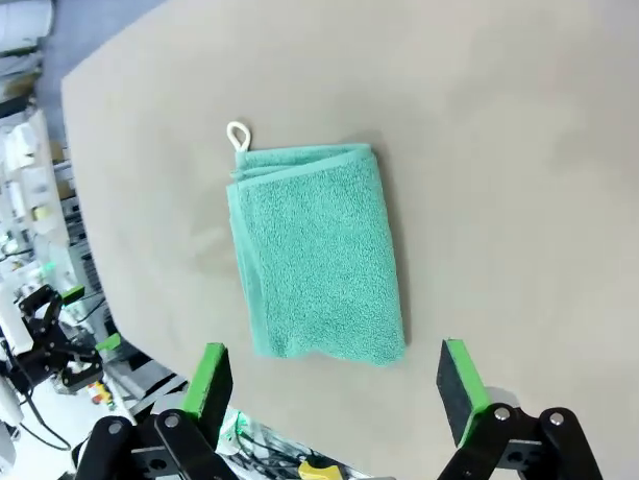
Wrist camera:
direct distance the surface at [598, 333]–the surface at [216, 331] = 45.9 centimeters
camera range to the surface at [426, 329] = 30.5 centimeters
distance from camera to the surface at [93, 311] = 151.6 centimeters
